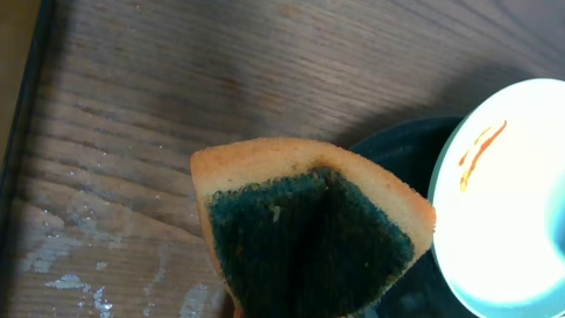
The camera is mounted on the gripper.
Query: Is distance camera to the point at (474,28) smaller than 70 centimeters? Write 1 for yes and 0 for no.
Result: 1
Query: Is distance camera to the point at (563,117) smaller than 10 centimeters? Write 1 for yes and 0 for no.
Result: 0
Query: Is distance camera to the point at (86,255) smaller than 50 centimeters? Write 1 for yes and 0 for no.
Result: 1
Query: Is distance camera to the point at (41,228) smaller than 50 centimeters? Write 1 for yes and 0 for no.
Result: 1
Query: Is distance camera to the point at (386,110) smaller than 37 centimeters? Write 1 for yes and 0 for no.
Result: 1
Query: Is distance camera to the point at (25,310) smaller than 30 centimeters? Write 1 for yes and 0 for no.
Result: 1
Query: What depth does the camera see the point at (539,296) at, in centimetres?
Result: 29.0 centimeters
